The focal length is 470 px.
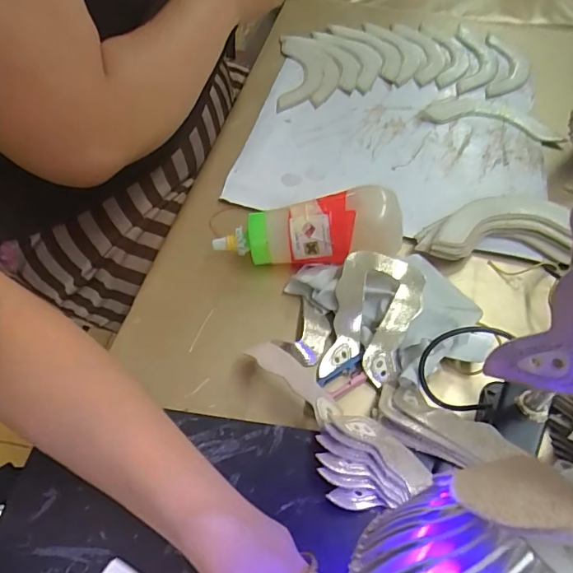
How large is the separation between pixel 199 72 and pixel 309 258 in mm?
203

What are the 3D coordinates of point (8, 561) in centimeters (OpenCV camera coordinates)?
(-15.4, 15.2, 26.0)

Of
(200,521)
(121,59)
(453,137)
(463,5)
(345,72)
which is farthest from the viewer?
(463,5)

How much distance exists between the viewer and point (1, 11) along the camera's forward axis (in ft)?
0.976

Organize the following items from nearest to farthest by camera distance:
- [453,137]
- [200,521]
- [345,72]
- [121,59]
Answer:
[200,521]
[121,59]
[453,137]
[345,72]

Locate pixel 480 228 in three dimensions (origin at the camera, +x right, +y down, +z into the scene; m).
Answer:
(0.176, -0.053, 0.426)

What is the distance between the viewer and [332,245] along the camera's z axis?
0.386 m

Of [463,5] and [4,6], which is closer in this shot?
[4,6]

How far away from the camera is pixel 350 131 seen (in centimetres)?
53.3

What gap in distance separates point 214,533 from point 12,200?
16.70 inches

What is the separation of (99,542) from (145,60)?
360mm

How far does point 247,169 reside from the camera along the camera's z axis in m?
0.483

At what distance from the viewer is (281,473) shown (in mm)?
290

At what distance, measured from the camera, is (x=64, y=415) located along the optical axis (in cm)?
23.4

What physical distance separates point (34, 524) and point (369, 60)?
615mm

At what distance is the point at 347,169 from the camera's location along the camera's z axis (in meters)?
0.503

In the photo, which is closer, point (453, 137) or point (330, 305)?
point (330, 305)

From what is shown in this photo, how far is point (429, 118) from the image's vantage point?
55.4cm

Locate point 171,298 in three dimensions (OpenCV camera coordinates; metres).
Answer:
(-0.097, 0.010, 0.397)

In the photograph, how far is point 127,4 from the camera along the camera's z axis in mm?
542

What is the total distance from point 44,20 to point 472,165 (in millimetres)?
410

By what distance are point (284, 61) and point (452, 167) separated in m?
0.270

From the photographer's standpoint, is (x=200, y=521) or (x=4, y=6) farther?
(x=4, y=6)
